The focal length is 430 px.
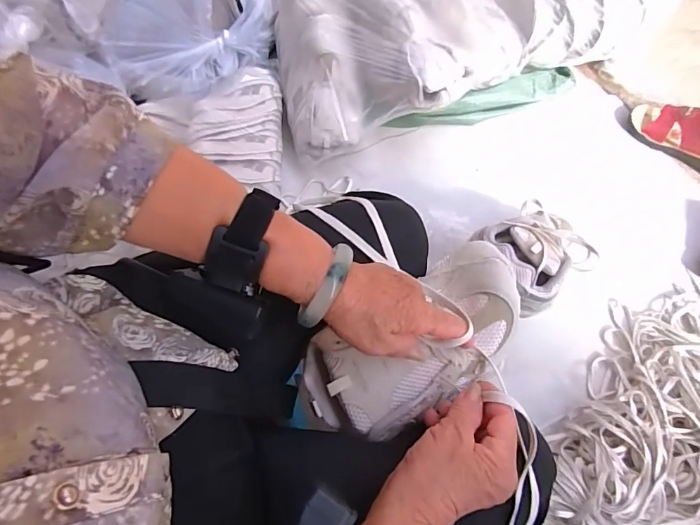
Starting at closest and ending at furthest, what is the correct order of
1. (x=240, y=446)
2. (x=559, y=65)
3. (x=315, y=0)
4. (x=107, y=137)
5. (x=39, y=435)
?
(x=39, y=435), (x=107, y=137), (x=240, y=446), (x=315, y=0), (x=559, y=65)

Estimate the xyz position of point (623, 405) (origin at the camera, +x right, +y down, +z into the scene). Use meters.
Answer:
(0.440, 0.229, 0.686)

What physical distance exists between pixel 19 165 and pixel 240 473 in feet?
0.753

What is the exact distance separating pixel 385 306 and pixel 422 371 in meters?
0.094

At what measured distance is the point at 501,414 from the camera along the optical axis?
0.311 meters

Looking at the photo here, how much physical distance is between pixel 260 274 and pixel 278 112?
65.2 centimetres

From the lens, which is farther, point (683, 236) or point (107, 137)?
point (683, 236)

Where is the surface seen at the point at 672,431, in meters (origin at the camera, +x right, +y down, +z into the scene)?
(0.492, 0.259, 0.650)

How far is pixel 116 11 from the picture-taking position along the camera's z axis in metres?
0.790

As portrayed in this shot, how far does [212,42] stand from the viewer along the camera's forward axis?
2.734 ft

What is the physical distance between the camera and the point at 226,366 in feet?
1.110

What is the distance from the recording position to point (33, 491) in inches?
6.34

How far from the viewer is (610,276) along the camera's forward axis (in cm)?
80.1

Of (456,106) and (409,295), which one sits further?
(456,106)

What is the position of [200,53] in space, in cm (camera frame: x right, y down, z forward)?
(-28.2, -39.7, 83.8)

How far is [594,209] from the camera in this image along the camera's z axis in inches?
33.82

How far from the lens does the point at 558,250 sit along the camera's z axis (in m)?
0.584

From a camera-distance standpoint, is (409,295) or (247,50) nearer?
(409,295)

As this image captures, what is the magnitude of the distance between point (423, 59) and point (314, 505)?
2.355 ft

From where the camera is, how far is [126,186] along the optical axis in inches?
9.83

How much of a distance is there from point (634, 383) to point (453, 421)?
58.1 centimetres

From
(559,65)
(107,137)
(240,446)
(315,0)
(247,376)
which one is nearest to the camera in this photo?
(107,137)

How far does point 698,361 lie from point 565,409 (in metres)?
0.232
